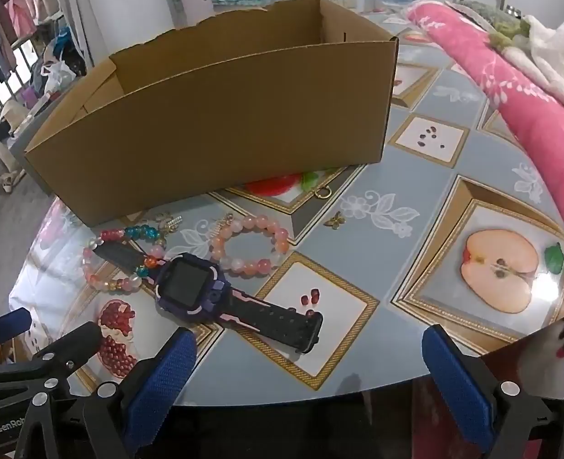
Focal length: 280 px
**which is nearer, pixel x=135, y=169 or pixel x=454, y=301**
pixel x=454, y=301

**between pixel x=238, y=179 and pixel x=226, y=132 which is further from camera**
pixel x=238, y=179

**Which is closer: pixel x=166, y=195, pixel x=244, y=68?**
pixel x=244, y=68

